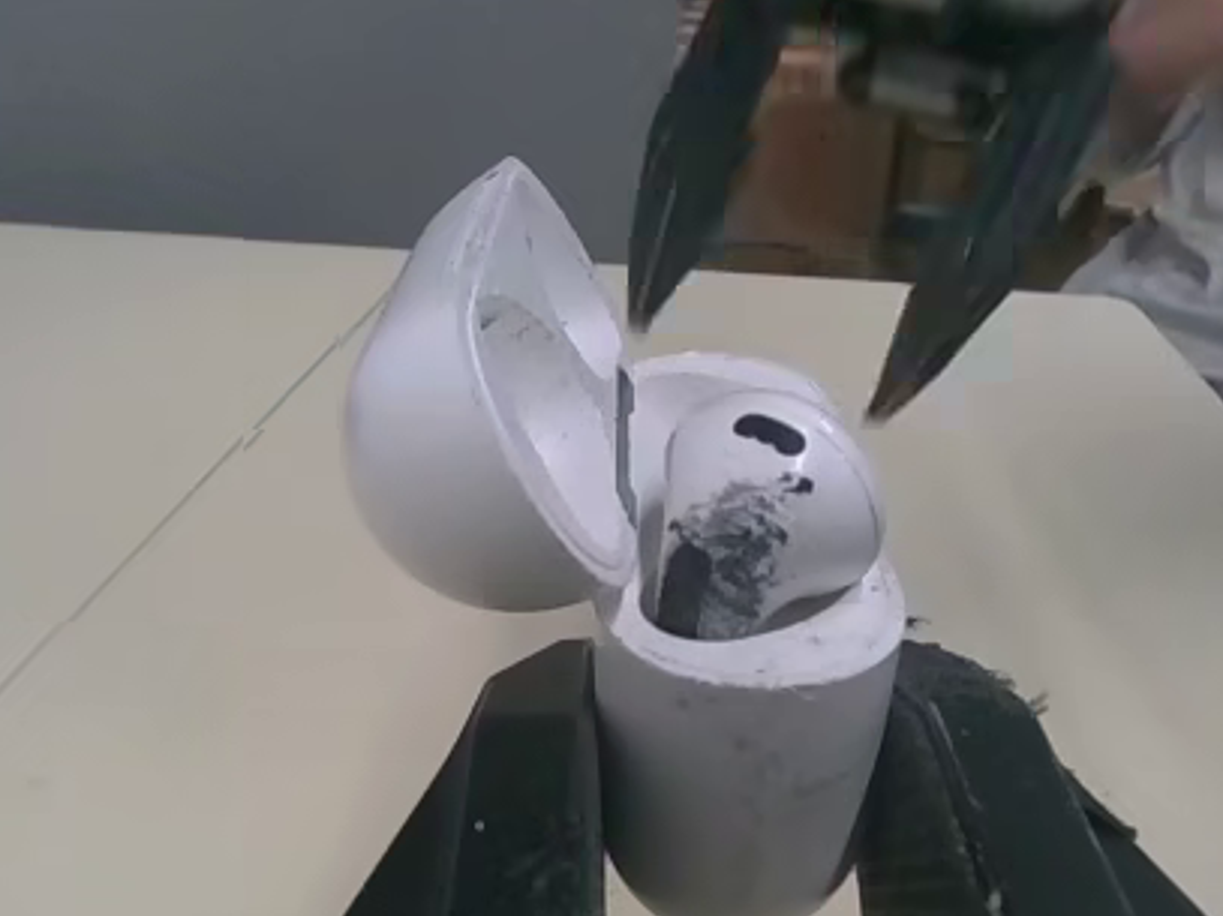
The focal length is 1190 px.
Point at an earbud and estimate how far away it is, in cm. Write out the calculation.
Position in the image: (770, 500)
Edge pixels: (765, 625), (782, 394)
Size in the image = √((782 - 765)² + (625 - 394)²) = 232 px
Physical size ≈ 1.5 cm
Depth = focal length · physical size / size in the image = 1190 · 1.5 / 232 = 7.7 cm
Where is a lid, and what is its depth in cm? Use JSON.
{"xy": [458, 355], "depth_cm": 7.0}
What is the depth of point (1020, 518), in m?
0.406
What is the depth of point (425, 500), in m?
0.073
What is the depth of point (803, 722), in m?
0.070
